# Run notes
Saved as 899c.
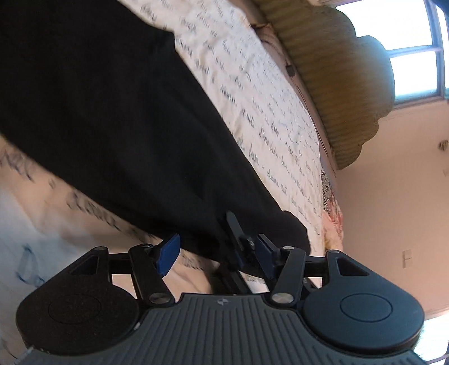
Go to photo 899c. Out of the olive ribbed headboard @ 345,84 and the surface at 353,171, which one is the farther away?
the surface at 353,171

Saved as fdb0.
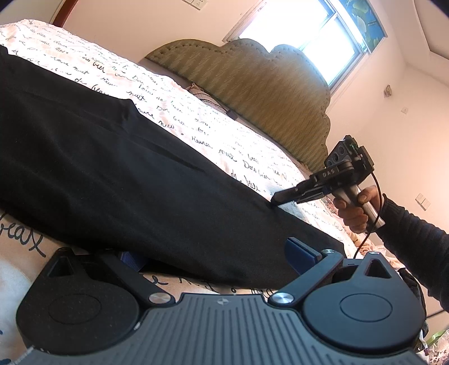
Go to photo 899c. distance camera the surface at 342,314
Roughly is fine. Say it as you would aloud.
fifty millimetres

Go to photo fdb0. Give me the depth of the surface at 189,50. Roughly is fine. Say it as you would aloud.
one thousand one hundred eighty-seven millimetres

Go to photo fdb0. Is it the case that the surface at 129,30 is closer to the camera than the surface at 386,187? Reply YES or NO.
YES

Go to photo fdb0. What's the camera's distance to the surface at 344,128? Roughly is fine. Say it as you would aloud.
one thousand nine hundred ninety-two millimetres

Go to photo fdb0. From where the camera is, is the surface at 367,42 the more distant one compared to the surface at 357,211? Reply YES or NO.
YES

